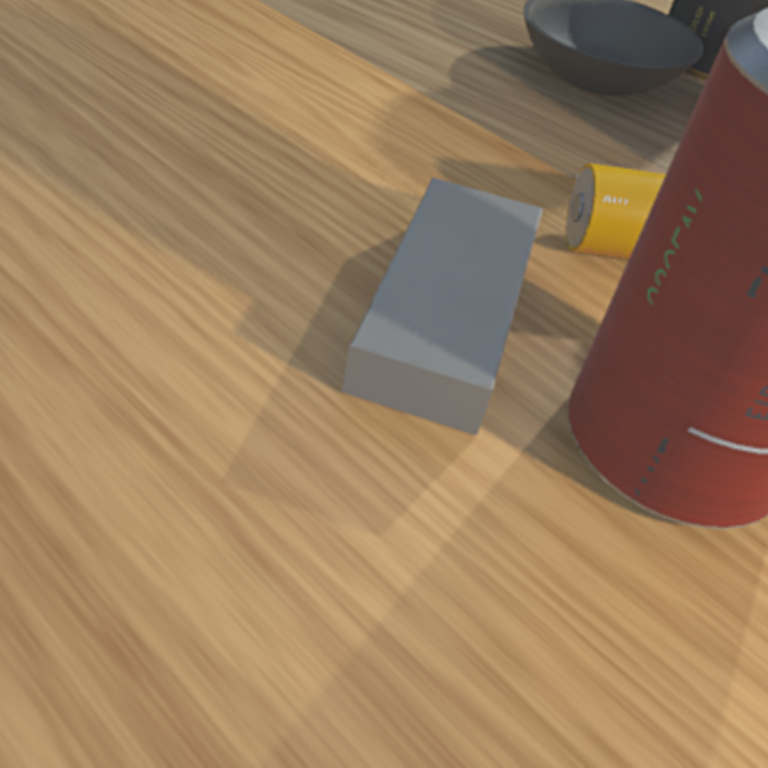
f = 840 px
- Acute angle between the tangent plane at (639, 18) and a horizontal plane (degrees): 62°
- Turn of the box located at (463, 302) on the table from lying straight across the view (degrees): 74°
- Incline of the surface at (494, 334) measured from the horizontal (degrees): 1°
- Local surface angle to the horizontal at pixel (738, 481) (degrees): 90°
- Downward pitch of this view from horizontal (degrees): 45°
